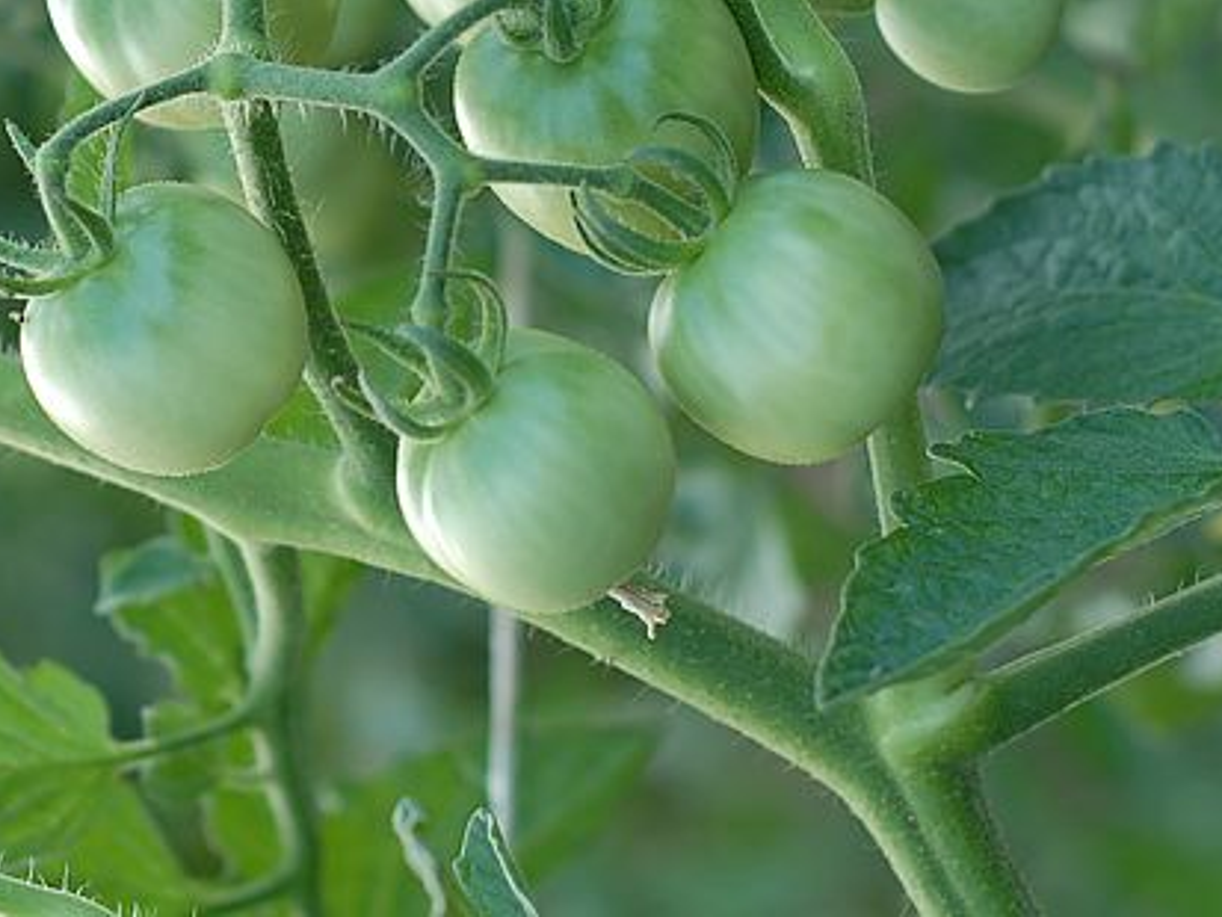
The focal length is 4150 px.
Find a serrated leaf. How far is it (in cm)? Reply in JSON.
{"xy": [1016, 536], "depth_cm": 41.5}
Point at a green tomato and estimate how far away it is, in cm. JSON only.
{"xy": [611, 84], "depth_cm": 41.1}
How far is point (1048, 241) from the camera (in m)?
0.502
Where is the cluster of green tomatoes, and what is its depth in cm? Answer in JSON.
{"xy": [599, 96], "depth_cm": 41.2}
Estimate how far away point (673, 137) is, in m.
0.415
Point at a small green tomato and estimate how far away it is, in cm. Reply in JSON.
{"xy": [800, 317], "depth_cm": 40.5}
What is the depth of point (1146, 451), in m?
0.432
